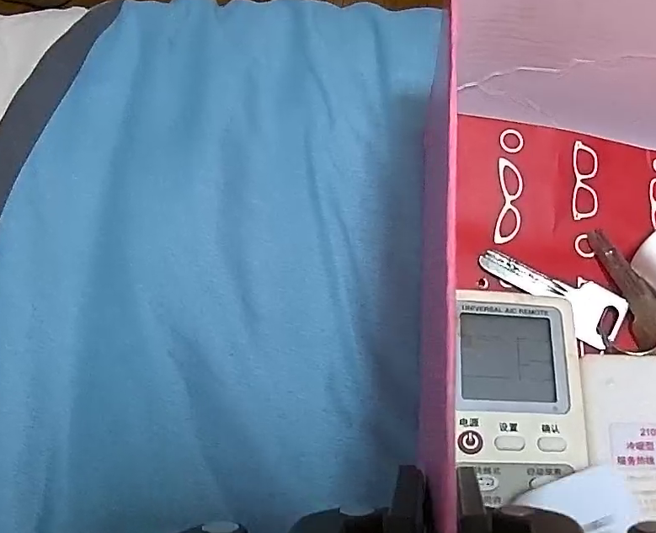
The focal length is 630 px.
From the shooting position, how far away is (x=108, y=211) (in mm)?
256

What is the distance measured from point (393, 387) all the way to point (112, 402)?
0.102 meters

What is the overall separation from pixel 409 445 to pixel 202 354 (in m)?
0.080

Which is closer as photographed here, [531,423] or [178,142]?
[531,423]

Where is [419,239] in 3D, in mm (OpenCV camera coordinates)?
(35, -11, 244)

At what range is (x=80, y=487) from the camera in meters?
0.200

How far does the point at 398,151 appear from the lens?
0.267 m

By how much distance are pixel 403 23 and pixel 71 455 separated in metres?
0.261

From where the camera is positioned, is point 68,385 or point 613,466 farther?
point 68,385

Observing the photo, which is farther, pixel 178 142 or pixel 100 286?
pixel 178 142

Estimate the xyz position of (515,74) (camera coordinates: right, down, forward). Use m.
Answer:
(0.075, -0.081, 0.244)

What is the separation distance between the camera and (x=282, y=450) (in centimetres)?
20.4

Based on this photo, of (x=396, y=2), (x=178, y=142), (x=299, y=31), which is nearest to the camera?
(x=178, y=142)

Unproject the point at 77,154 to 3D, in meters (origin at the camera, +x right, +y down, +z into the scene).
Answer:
(-0.117, -0.053, 0.274)

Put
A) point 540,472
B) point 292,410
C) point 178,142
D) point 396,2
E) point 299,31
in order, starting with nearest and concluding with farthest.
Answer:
1. point 540,472
2. point 292,410
3. point 178,142
4. point 299,31
5. point 396,2

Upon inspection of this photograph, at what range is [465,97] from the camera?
10.18 inches

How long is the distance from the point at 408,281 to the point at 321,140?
0.080m

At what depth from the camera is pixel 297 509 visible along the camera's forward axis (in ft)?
0.636

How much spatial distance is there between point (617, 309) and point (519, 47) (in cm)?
11.1

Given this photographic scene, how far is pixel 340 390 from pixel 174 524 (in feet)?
0.241

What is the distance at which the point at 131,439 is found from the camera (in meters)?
0.208

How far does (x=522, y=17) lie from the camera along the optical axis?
0.221m

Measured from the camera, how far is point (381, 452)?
20.2 centimetres
